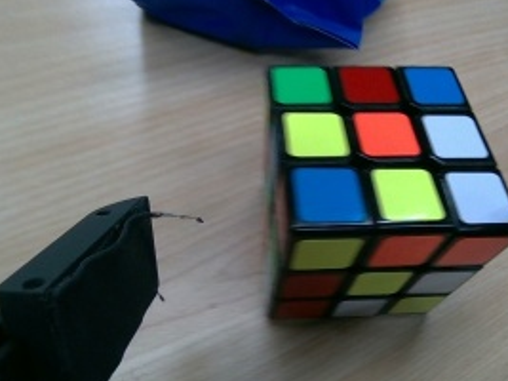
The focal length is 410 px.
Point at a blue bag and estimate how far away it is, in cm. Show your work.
Location: (259, 14)
Endpoints: (151, 15), (366, 15)
Span in the image = 366 - 151 = 215 px
Real span ≈ 10.6 cm
Distance = focal length * real span / span in the image = 410 * 10.6 / 215 = 20.2 cm
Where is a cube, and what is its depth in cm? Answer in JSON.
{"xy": [392, 214], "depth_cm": 9.2}
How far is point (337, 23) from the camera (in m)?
0.195
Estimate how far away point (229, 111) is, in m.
0.183
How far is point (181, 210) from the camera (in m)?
0.153
